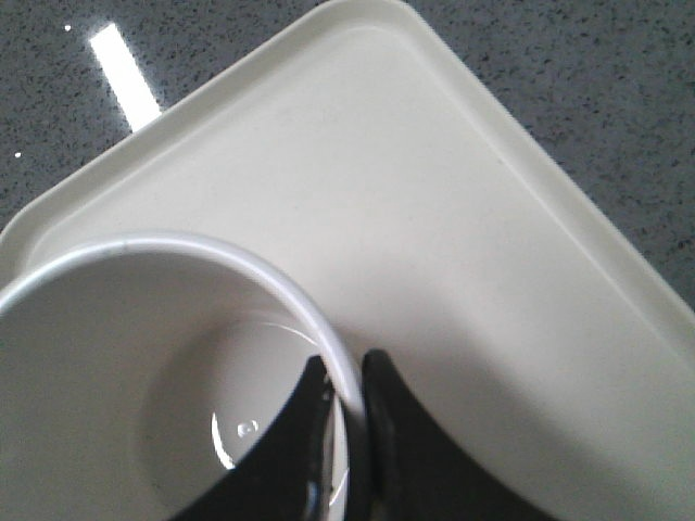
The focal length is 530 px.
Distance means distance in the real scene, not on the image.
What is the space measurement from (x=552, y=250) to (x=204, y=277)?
0.121 m

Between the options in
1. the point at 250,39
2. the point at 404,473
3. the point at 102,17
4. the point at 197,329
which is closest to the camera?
the point at 404,473

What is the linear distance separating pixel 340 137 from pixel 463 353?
0.337 ft

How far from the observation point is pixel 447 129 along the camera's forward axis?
215mm

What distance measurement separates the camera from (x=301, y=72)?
244 mm

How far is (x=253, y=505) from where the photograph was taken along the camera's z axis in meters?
0.065

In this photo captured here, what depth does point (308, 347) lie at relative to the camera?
173 mm

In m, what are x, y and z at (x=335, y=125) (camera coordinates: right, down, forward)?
(-0.004, -0.053, 0.230)

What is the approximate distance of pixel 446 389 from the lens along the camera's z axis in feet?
0.600

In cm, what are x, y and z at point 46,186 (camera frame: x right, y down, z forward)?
(-14.6, -3.0, 26.5)

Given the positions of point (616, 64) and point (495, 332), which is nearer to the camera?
point (495, 332)

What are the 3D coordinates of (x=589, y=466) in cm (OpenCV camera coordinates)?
(7.5, 6.6, 16.4)

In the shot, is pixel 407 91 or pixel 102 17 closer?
pixel 407 91

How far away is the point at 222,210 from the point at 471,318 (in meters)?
0.114

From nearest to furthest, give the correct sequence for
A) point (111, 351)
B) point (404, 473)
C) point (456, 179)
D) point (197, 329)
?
point (404, 473) → point (111, 351) → point (197, 329) → point (456, 179)

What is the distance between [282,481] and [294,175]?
16.9 centimetres

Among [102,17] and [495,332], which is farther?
[102,17]

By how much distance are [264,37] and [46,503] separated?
0.211m

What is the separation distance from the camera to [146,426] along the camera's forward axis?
0.165m

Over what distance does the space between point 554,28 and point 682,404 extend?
0.149 m

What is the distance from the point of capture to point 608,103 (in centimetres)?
20.4

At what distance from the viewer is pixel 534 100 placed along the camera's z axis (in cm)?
21.2

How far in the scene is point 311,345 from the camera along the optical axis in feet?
0.567
